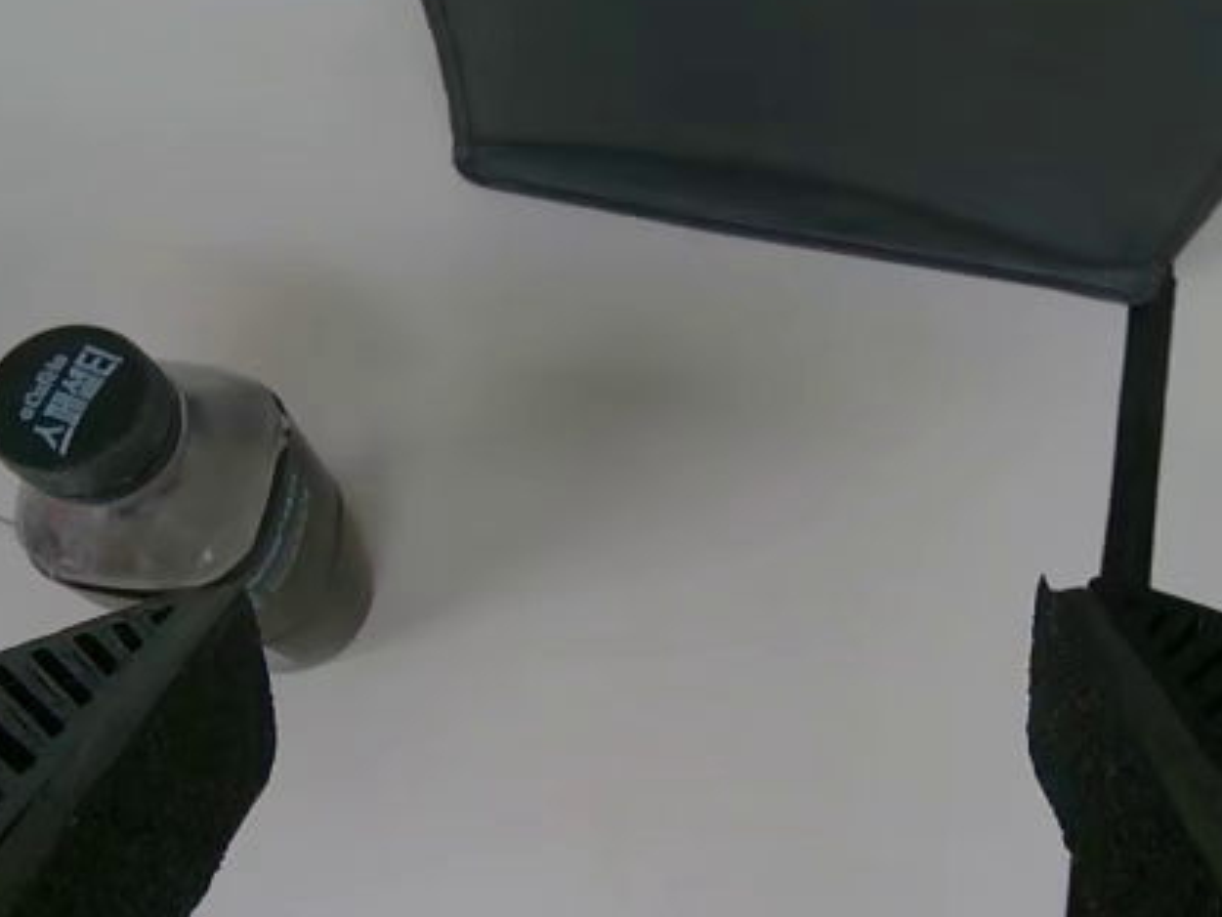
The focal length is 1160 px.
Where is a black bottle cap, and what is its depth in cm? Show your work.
Pixel: (80, 414)
Edge pixels: (17, 349), (148, 480)
Apparent span = √((148 - 17)² + (480 - 349)²) = 185 px
Real span ≈ 4.2 cm
Distance = focal length · real span / apparent span = 1160 · 4.2 / 185 = 26.3 cm
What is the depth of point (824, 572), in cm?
43.2
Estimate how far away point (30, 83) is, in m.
0.484
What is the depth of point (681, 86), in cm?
40.1
